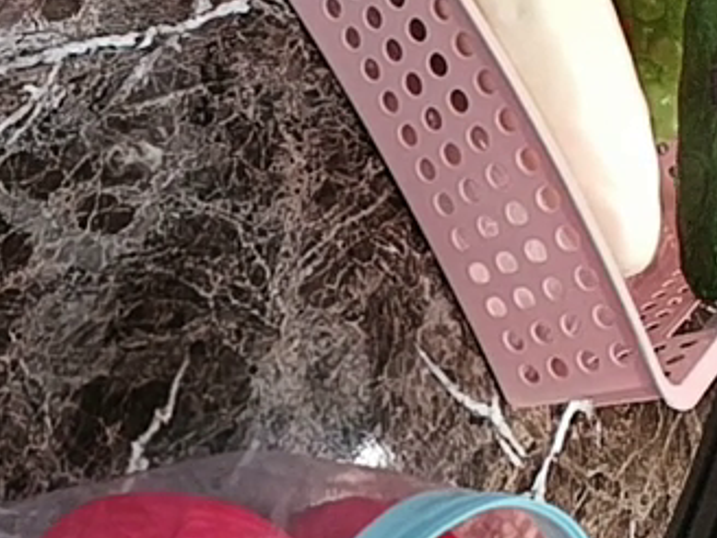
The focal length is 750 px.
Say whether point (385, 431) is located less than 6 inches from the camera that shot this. no
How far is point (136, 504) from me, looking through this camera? 5.6 inches
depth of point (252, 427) 9.5 inches
